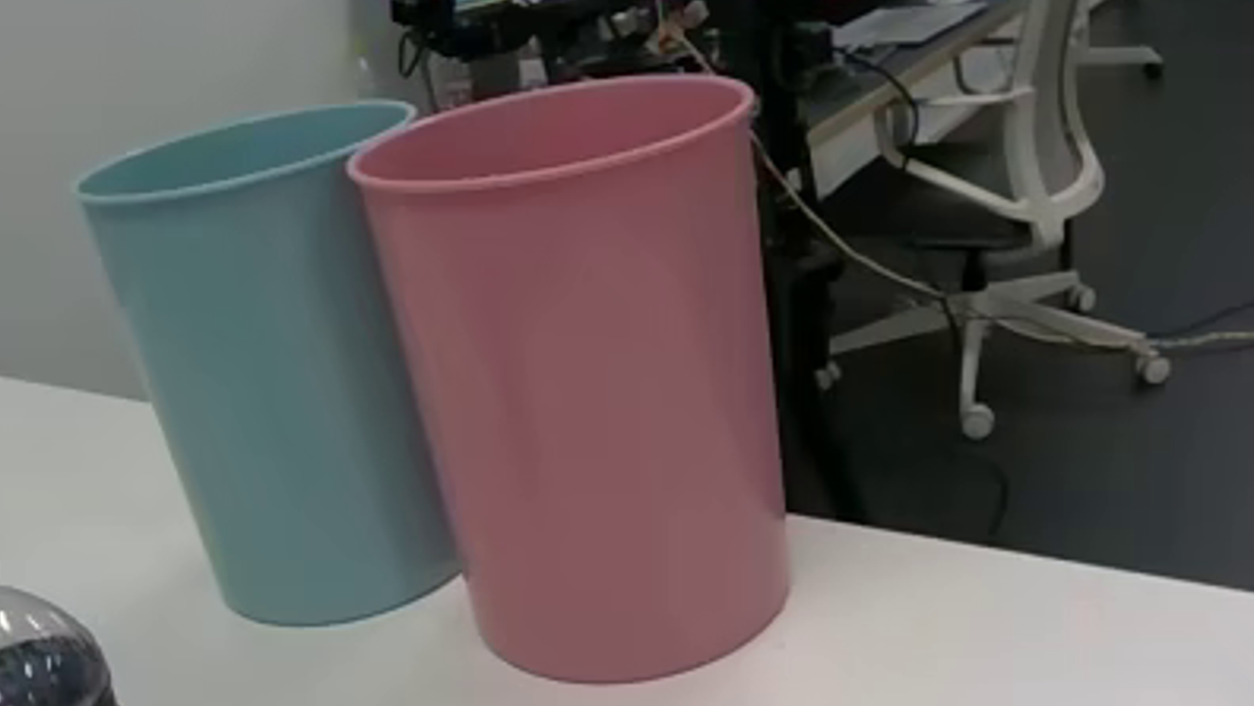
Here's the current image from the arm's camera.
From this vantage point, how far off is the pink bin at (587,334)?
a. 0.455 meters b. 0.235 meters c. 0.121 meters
a. 0.455 meters
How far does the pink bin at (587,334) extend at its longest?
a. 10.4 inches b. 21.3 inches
a. 10.4 inches
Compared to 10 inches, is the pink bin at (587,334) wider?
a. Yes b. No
b. No
